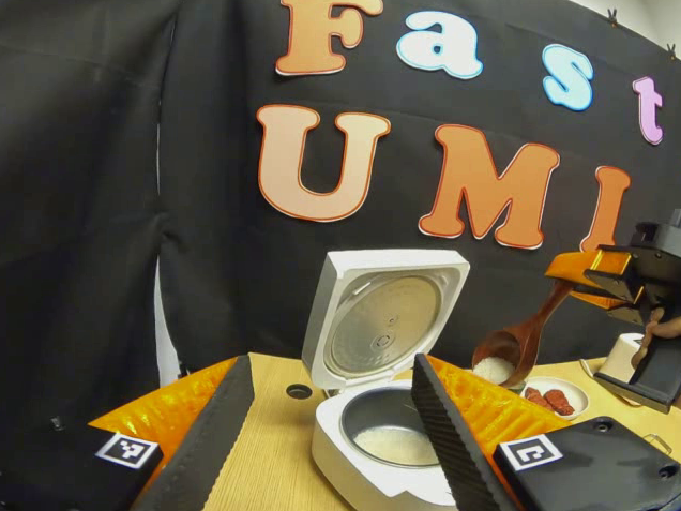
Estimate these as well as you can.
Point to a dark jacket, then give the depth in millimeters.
I can't spot any dark jacket.
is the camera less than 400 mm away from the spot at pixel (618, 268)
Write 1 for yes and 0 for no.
1
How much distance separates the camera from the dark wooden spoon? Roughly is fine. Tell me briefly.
The camera sees the dark wooden spoon at a depth of 312 mm.
